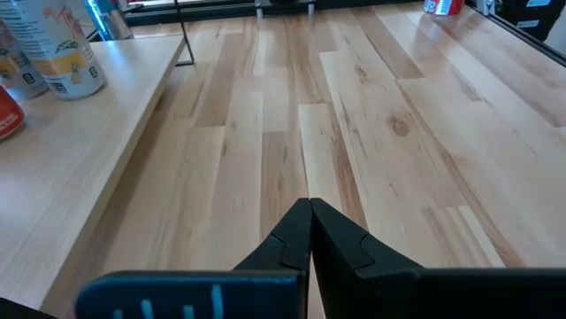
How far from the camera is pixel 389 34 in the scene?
0.497 metres

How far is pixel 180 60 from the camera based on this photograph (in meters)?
0.470

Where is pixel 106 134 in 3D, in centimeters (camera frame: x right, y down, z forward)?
(-16.8, -2.6, 26.8)

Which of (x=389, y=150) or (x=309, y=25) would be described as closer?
(x=389, y=150)

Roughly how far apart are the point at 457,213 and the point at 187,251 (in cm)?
22.1

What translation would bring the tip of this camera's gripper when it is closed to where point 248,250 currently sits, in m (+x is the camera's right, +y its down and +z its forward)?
(-0.038, 0.049, 0.113)

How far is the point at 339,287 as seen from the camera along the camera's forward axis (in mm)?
69

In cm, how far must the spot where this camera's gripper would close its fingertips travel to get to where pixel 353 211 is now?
14.2

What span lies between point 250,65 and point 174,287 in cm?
44.6

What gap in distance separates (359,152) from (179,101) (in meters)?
0.249

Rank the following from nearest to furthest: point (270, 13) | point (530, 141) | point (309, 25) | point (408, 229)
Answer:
1. point (408, 229)
2. point (530, 141)
3. point (309, 25)
4. point (270, 13)

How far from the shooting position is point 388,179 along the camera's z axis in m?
0.264

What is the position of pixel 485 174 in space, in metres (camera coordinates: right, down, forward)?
(0.185, 0.011, 0.261)

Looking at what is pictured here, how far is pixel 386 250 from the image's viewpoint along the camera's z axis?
0.066 metres

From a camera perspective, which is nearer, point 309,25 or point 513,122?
point 513,122

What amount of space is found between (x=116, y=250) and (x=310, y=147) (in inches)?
7.82

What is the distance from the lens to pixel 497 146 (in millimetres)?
285

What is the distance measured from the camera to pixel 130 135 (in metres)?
0.265

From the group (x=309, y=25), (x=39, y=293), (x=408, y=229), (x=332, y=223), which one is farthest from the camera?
(x=309, y=25)

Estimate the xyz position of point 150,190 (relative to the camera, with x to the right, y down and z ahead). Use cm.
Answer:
(-12.8, 2.7, 27.3)

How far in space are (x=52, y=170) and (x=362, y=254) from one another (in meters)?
0.272

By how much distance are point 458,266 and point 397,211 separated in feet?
0.189

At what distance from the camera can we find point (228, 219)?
244 millimetres

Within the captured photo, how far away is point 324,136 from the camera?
31.4 centimetres

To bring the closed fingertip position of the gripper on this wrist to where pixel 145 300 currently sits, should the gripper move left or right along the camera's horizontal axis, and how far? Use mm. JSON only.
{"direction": "left", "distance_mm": 28}

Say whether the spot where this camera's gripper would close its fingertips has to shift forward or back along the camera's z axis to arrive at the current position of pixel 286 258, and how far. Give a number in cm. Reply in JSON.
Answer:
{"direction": "back", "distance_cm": 4.8}

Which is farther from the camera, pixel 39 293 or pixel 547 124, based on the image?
pixel 547 124
